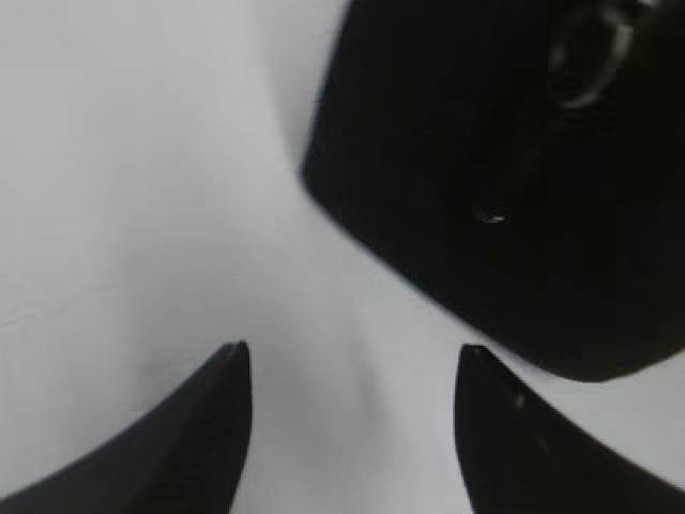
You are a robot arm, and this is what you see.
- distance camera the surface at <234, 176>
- about 10.0in
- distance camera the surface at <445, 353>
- about 8.9in
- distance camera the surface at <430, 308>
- about 9.1in
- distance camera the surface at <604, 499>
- about 2.5in
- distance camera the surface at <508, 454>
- about 3.4in
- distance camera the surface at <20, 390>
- about 8.9in
